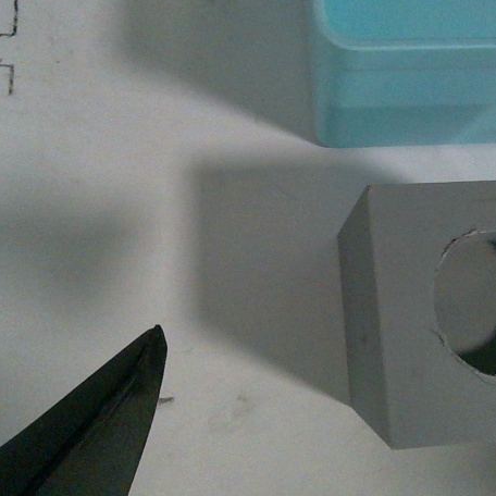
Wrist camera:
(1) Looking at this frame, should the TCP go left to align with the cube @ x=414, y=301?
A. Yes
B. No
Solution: B. No
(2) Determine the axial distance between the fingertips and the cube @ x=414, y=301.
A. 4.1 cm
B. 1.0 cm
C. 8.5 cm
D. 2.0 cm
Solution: A. 4.1 cm
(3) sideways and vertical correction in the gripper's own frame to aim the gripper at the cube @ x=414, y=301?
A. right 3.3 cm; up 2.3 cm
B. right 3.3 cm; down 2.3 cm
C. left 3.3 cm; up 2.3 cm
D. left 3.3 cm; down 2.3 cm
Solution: B. right 3.3 cm; down 2.3 cm
